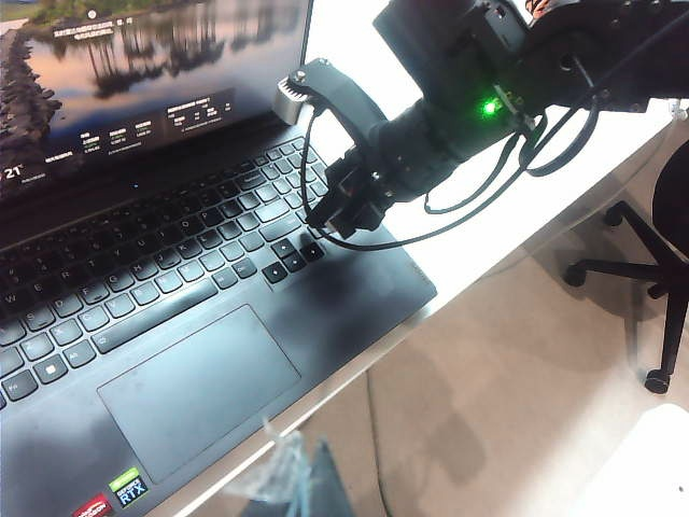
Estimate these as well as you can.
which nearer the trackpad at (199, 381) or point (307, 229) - the trackpad at (199, 381)
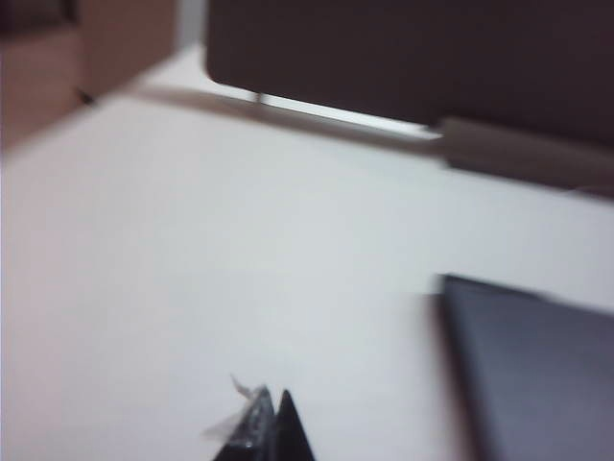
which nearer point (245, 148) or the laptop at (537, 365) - the laptop at (537, 365)
